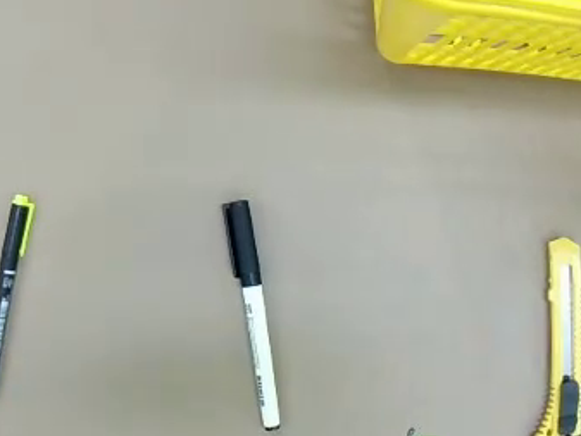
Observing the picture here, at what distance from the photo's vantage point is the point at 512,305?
380 millimetres

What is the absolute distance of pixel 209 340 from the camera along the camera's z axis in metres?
0.367

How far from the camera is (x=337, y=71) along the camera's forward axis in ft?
1.252

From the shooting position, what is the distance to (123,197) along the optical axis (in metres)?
0.369

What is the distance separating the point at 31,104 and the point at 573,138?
1.158ft

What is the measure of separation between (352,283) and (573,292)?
150 millimetres

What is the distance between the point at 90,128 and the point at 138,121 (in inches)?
1.21

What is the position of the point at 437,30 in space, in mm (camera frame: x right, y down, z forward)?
(70, -88, 278)

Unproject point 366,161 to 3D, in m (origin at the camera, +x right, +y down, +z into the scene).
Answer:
(0.047, -0.035, 0.379)

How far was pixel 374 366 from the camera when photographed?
372mm

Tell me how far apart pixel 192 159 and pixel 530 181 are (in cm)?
21.5

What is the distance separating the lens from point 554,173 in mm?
387

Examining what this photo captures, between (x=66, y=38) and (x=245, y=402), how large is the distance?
0.845 ft

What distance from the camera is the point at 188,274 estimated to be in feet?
1.210

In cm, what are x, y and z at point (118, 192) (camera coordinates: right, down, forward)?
(-10.4, -1.7, 36.9)

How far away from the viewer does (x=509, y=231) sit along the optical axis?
38.2 centimetres

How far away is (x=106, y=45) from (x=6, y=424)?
25.4 centimetres

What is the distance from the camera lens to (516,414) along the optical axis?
377 mm
